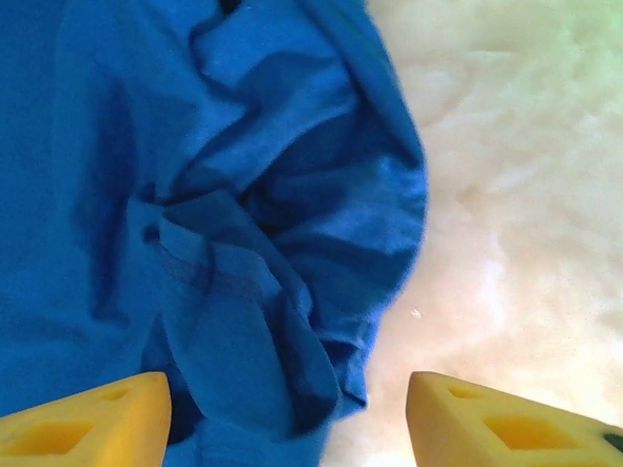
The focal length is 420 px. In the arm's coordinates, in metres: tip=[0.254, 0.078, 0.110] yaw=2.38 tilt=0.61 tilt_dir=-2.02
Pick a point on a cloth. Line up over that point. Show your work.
Cloth: pixel (202, 218)
Where the gripper would land: (322, 352)
Offset right in the picture ≈ -0.048 m
Offset up in the picture ≈ 0.052 m
Picture right, in the arm's axes = (cos(yaw), sin(yaw)) = (cos(2.38), sin(2.38)) = (-0.724, 0.690)
Picture up, in the arm's axes = (-sin(yaw), cos(yaw)) = (-0.690, -0.724)
Move = offset right * picture right + offset up * picture up = -0.048 * (-0.724, 0.690) + 0.052 * (-0.690, -0.724) = (-0.001, -0.071) m
New position = tip + move = (0.254, 0.078) + (-0.001, -0.071) = (0.253, 0.007) m
Distance to move = sqrt((-0.001)^2 + (-0.071)^2) = 0.071 m
Lined up to begin with (within 0.02 m)? 0.071 >= 0.02, so no
